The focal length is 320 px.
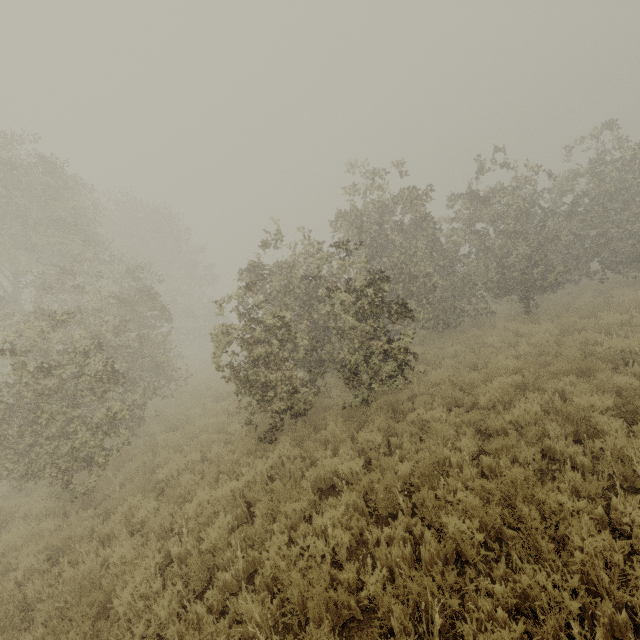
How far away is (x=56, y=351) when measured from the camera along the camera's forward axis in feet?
31.0

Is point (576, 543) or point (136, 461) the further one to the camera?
point (136, 461)

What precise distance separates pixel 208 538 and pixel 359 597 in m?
2.58

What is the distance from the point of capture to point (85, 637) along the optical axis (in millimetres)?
3625

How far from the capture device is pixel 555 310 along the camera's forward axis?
12703 mm

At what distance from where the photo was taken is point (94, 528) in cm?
643

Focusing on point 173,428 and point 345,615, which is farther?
point 173,428

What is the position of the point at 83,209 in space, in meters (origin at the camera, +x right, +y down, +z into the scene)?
(-11.36, -5.31, 15.38)

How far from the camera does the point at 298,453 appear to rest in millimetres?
7156

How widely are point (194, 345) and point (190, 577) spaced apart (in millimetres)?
31019

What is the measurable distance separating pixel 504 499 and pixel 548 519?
873mm

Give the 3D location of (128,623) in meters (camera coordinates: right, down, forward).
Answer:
(-2.41, 3.83, 4.04)

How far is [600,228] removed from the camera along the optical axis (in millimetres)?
14727

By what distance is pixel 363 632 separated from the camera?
3.47m

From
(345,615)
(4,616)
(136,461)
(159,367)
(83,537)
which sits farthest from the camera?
(159,367)

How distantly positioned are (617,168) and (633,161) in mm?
583

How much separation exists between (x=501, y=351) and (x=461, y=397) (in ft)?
11.3

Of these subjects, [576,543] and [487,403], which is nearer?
[576,543]

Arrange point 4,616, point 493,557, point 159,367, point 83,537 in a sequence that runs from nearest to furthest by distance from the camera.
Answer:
1. point 493,557
2. point 4,616
3. point 83,537
4. point 159,367

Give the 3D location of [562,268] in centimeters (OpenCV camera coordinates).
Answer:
(919, -195, 1212)

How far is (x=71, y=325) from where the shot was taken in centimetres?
988

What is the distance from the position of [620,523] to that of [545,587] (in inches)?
55.0

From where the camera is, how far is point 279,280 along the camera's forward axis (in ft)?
32.9
